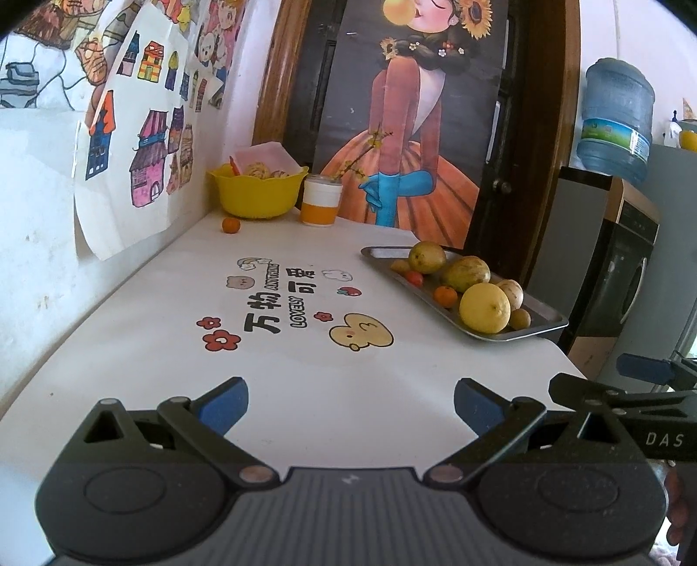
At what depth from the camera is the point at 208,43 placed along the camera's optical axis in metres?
0.36

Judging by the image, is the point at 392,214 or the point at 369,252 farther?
the point at 392,214

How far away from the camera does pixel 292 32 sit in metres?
0.57

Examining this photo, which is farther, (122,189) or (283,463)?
(122,189)

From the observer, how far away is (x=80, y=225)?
0.631ft

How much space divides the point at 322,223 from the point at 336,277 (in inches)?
11.28

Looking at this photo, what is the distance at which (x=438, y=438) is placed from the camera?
18.7cm

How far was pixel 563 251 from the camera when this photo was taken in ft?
2.66

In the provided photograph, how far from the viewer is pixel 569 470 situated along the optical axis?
0.05 metres

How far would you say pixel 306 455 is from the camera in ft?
0.52

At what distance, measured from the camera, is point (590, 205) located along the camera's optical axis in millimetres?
694

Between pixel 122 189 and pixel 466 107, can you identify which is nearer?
pixel 122 189

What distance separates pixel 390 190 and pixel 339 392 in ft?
3.01

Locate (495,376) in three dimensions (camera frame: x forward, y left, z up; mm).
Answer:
(262, -128, -66)

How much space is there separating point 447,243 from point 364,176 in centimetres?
39.1

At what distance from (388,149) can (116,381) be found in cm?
99.0

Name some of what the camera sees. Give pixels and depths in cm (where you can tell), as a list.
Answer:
- metal tray [540,323]
- large yellow citrus [485,307]: 29.4 cm
- small red fruit [414,279]: 41.6 cm
- white printed cloth [279,301]: 32.3 cm
- yellow bowl [257,192]: 56.9 cm
- orange-and-white cup [320,201]: 64.1 cm

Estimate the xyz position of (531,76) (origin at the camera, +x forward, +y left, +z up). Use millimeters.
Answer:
(840, -673, 845)
